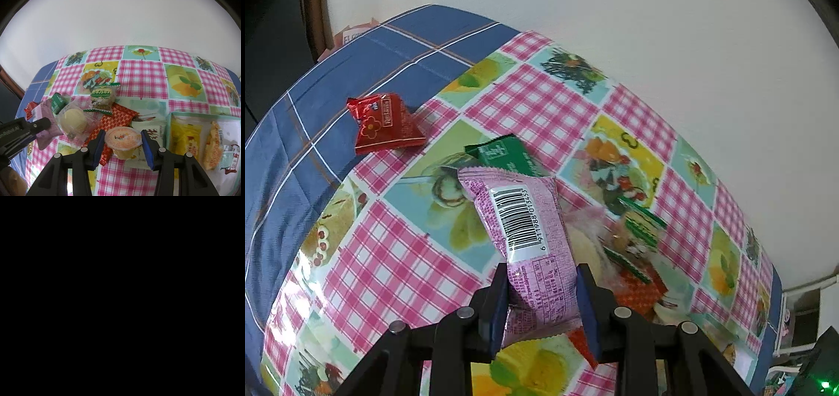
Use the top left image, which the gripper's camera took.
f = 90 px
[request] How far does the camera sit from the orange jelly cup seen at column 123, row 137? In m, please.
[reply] 0.107 m.
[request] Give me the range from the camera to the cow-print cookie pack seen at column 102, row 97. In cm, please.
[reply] 18.9 cm.
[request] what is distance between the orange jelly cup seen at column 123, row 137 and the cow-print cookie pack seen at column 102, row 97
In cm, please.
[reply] 10.3 cm.
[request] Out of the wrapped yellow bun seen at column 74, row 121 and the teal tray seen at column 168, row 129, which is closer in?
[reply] The teal tray.
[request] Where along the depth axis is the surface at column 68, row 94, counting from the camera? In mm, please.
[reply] 249 mm.
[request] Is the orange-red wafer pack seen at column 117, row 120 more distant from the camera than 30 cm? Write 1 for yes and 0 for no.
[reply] 0
